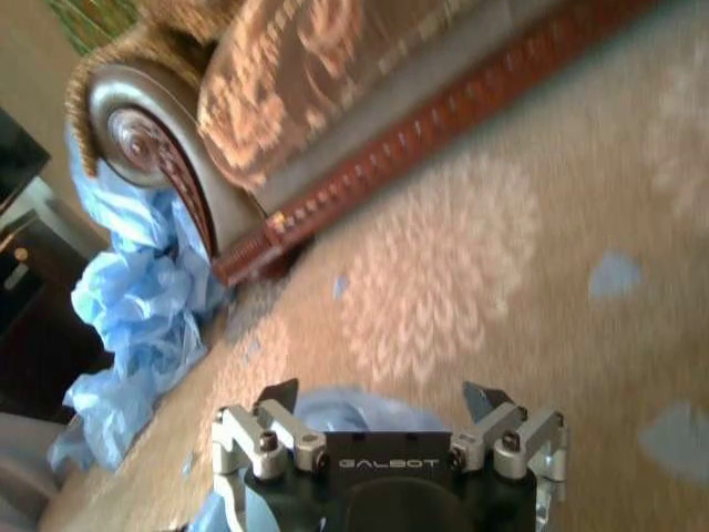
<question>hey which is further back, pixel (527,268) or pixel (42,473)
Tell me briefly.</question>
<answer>Pixel (42,473) lies farther out.</answer>
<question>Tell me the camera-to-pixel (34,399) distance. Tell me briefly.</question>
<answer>The depth is 1.634 m.</answer>
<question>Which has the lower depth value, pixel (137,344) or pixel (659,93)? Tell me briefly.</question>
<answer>Pixel (659,93), I think.</answer>
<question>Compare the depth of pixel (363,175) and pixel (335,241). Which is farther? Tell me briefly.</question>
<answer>Pixel (335,241).</answer>
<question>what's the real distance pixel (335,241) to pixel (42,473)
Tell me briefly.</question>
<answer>Approximately 1.340 m.</answer>
